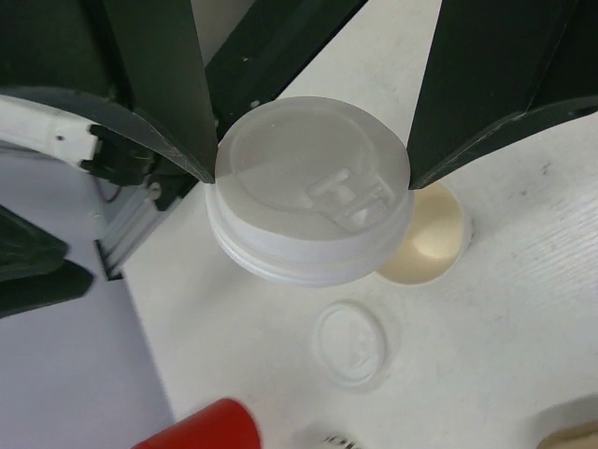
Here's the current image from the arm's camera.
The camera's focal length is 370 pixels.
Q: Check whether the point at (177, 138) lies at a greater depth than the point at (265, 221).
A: No.
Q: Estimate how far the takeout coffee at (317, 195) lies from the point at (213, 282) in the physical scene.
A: Approx. 0.449 m.
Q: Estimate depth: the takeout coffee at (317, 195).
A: Approx. 0.135 m.
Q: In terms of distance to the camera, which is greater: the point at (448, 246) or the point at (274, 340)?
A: The point at (274, 340).
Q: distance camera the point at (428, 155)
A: Approx. 0.122 m.
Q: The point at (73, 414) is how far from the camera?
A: Approx. 0.543 m.
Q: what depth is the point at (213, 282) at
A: Approx. 0.551 m.
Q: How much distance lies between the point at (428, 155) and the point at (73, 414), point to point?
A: Approx. 0.649 m.
